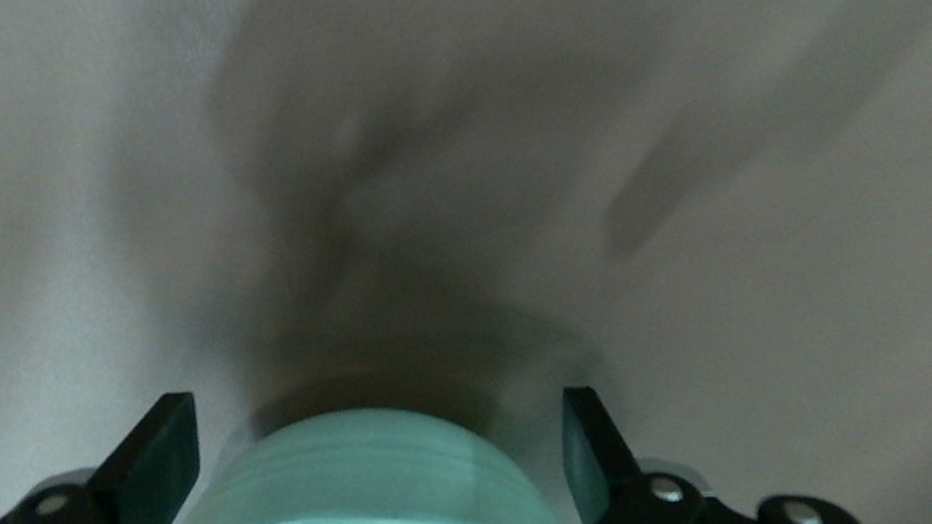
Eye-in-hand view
To point the jaws dead-on at the mint-green bowl near (x=364, y=479), how much should they move horizontally and vertically in the gripper's frame, in cm? Left: 0.3cm, down: 1.0cm.
